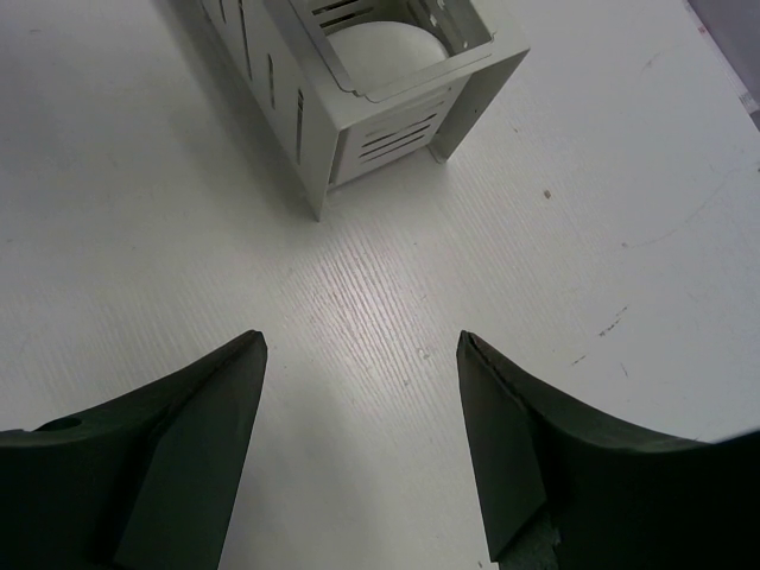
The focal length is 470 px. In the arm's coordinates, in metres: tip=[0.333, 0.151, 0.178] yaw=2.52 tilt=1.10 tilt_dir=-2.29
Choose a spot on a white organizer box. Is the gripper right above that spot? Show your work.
White organizer box: pixel (339, 131)
Where the gripper would land: (323, 365)
Gap right in the picture ≈ -0.006 m, ignoring height (the point only appears right of the landing spot because of the viewpoint)
Gap up in the picture ≈ 0.094 m
Picture right, in the arm's axes = (cos(yaw), sin(yaw)) = (cos(2.52), sin(2.52)) = (-0.813, 0.582)
Picture up, in the arm's axes = (-sin(yaw), cos(yaw)) = (-0.582, -0.813)
Move = gap right × picture right + gap up × picture up = -0.006 × (-0.813, 0.582) + 0.094 × (-0.582, -0.813) = (-0.050, -0.080) m
New position = tip + move = (0.333, 0.151) + (-0.050, -0.080) = (0.283, 0.071) m
Length of the move = √((-0.050)² + (-0.080)²) = 0.094 m
Lined up (within 0.02 m)? 0.094 ≥ 0.02, so no
